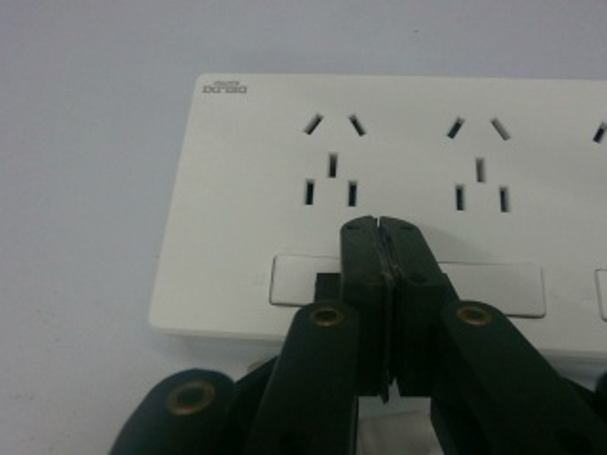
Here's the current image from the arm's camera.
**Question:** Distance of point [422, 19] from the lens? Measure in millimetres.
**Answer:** 171 mm

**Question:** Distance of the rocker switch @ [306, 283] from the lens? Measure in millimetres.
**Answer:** 114 mm

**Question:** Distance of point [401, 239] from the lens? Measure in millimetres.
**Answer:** 87 mm

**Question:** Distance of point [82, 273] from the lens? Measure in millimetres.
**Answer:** 151 mm

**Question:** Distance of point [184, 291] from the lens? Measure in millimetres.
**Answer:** 119 mm

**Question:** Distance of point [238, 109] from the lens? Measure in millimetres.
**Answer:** 136 mm

